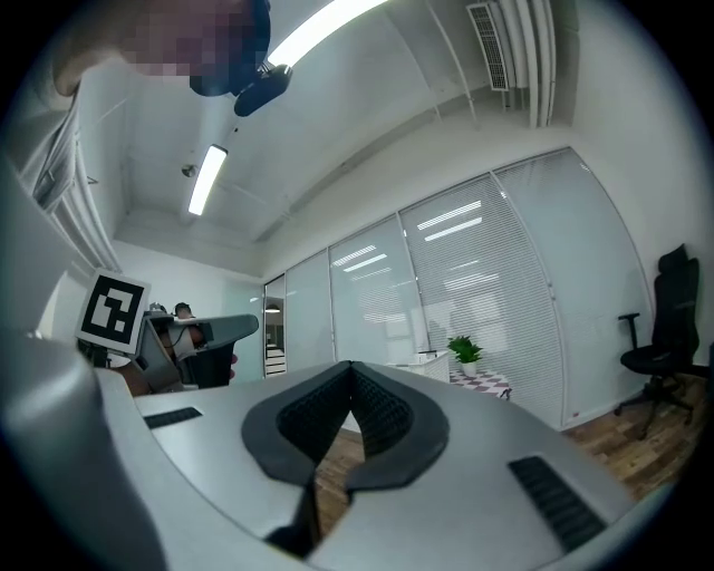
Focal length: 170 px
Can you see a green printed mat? no
Point to a potted plant, then give the depth in m. 462,352, 1.04 m
